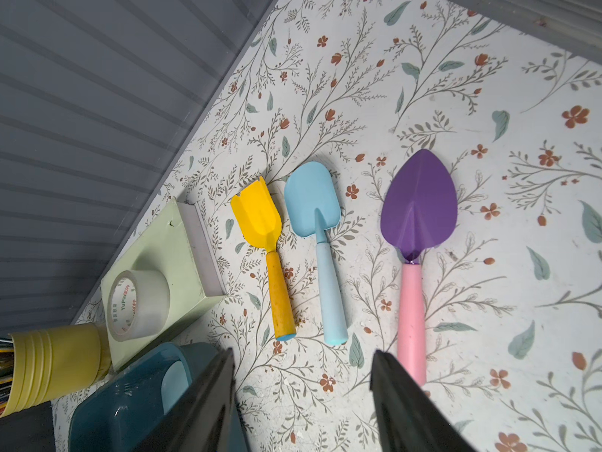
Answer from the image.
[request] fingertips to the purple shovel at <418, 203> under 400 mm?
[reply] yes
